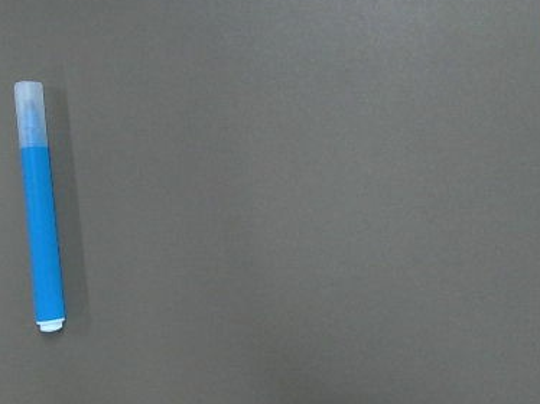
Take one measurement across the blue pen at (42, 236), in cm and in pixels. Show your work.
True size: about 13.4 cm
Endpoints: (28, 80), (51, 330)
Size in the image = sqrt((51 - 28)^2 + (330 - 80)^2) = 251 px
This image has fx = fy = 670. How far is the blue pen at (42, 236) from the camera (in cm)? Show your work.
Distance = focal length * true size / size in the image = 670 * 13.4 / 251 = 35.8 cm
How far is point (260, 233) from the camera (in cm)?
34.4
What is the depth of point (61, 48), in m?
0.36
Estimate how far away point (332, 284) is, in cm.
33.7
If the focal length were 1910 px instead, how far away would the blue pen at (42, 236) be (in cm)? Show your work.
Distance = focal length * true size / size in the image = 1910 * 13.4 / 251 = 102.0 cm
